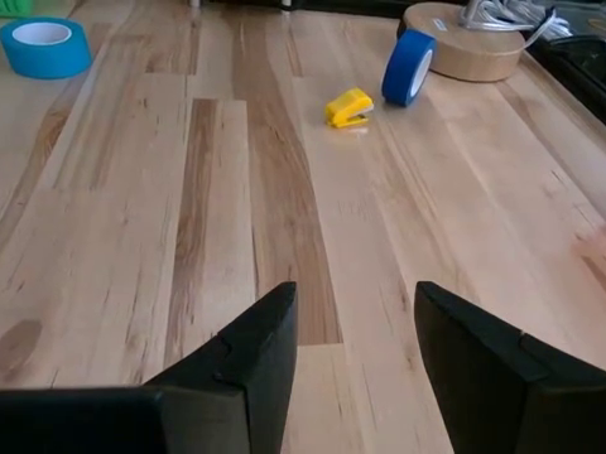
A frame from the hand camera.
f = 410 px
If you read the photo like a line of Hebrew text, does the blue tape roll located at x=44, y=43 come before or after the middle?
after
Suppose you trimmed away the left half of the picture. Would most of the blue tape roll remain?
no
